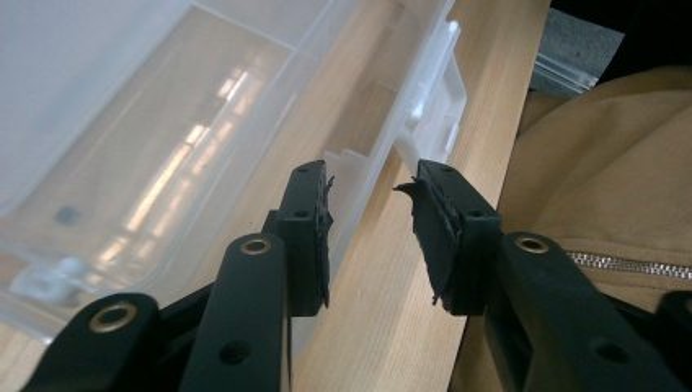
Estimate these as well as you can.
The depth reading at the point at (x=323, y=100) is 0.265m.
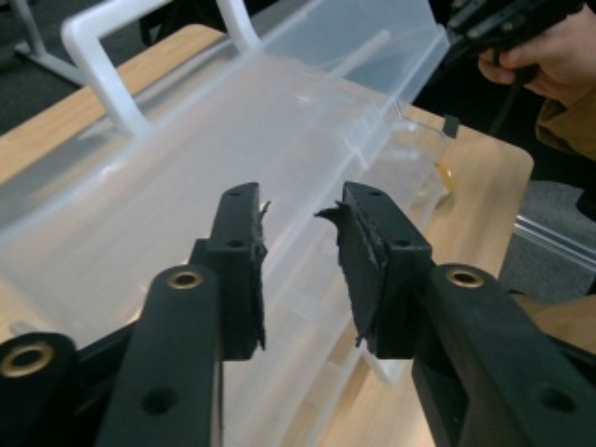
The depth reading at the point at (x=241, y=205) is 0.099m.
